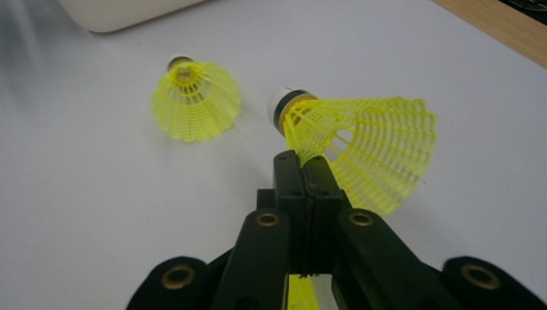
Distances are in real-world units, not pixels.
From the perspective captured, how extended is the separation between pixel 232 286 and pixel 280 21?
11.71 inches

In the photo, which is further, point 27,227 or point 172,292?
point 27,227

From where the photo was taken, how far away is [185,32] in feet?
0.955

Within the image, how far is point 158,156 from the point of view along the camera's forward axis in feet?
0.719

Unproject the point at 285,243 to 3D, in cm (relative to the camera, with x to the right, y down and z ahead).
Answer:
(0.3, 2.0, 6.4)

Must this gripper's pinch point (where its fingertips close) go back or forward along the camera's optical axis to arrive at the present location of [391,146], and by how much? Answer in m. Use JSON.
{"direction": "forward", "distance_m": 0.049}

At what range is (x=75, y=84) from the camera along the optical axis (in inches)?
10.17

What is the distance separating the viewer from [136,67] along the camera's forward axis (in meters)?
0.268

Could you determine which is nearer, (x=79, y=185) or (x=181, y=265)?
(x=181, y=265)

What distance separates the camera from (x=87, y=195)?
20.5 cm

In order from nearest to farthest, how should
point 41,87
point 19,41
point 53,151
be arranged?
1. point 53,151
2. point 41,87
3. point 19,41

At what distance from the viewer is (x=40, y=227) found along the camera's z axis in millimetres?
194

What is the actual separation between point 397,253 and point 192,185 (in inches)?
6.69

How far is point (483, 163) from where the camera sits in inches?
8.28

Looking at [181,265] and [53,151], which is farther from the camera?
[53,151]

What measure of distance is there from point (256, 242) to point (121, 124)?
21.5cm

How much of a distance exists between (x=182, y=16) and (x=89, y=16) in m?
0.088

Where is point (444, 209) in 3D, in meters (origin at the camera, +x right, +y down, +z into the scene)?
(0.120, 0.038, 0.193)

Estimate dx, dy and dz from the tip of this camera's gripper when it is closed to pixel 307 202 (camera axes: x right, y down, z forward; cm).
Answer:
(0.1, 0.5, -3.1)

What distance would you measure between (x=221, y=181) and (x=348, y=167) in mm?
93

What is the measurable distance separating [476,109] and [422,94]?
0.045m

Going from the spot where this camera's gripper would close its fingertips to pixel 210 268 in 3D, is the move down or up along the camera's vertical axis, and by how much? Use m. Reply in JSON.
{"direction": "down", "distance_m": 0.017}

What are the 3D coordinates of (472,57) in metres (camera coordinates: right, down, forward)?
(0.191, -0.094, 0.264)

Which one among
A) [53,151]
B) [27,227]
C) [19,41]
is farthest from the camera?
[19,41]

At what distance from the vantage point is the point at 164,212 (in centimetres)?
19.7

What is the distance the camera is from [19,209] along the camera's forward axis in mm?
200

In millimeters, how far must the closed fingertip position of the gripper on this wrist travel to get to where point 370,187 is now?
72
